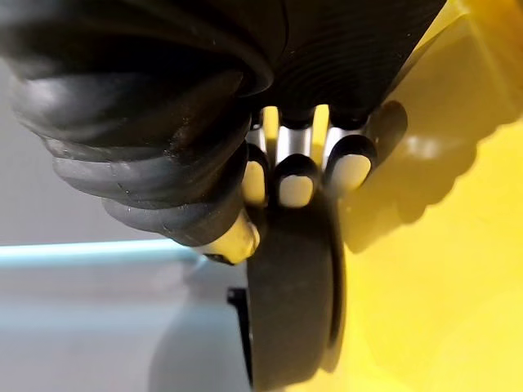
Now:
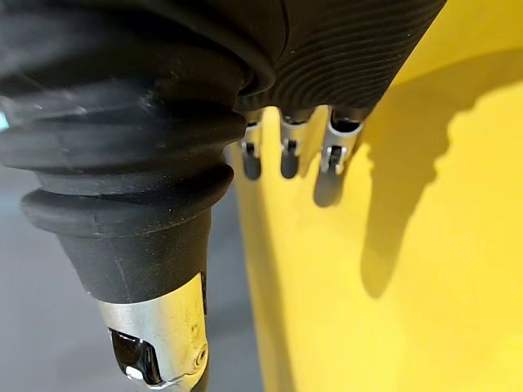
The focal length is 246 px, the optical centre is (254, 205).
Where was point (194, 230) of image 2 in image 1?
on the gripper
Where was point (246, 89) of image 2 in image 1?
on the gripper
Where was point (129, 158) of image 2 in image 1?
on the gripper
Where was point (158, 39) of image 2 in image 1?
on the gripper
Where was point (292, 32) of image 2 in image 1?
on the gripper
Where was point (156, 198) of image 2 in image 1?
moved
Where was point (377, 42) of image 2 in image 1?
on the gripper
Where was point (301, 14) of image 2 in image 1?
on the gripper
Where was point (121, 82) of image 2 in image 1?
on the gripper
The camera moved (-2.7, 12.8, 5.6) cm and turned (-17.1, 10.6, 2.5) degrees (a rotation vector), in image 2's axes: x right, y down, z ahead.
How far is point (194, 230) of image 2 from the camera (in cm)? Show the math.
Match in image 1: it moves with the camera, so can't triangulate
Depth by eye ≈ 6.9 cm
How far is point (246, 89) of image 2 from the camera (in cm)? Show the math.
Match in image 1: it moves with the camera, so can't triangulate
Depth by eye ≈ 7.2 cm
